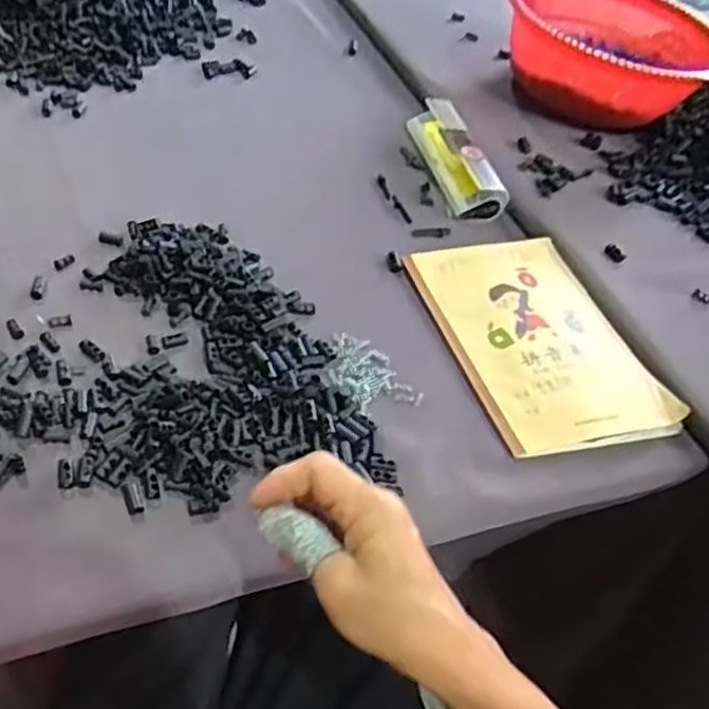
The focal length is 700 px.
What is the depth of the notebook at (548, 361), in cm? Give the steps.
Opposite edges: (405, 258), (680, 430)
Actual span ≈ 25.6 cm
Span in pixels = √((680 − 405)² + (430 − 258)²) = 324 px
Depth = focal length × actual span / span in pixels = 700 × 25.6 / 324 = 55.3 cm
